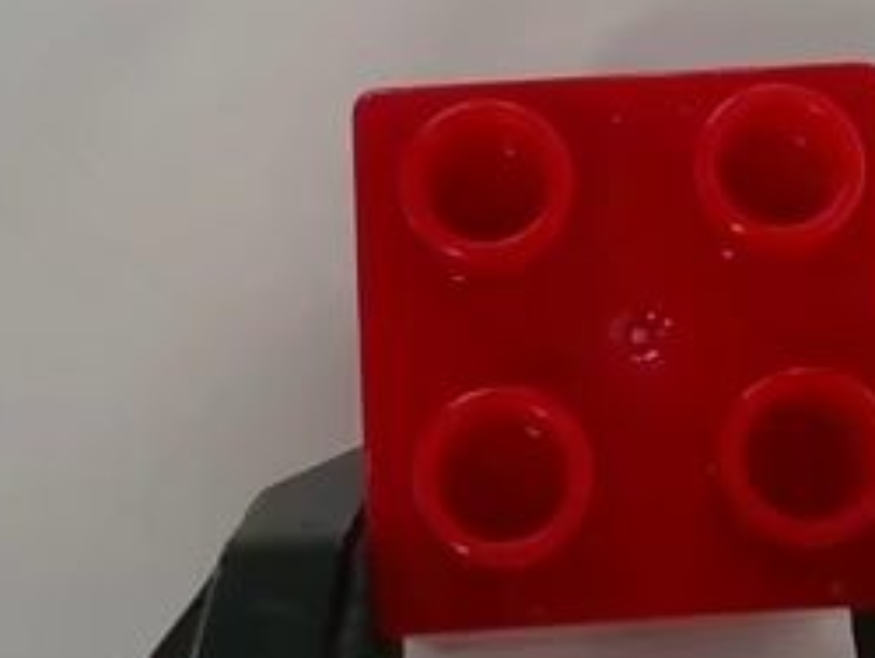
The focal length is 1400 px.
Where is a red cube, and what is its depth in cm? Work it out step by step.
Pixel: (645, 407)
Opposite edges: (627, 74), (660, 616)
Span in the image = sqrt((660 - 627)**2 + (616 - 74)**2) = 543 px
Physical span ~ 3.2 cm
Distance = focal length * physical span / span in the image = 1400 * 3.2 / 543 = 8.3 cm
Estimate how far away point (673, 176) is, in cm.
8.3
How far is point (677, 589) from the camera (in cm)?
7.8
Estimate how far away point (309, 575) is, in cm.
7.5
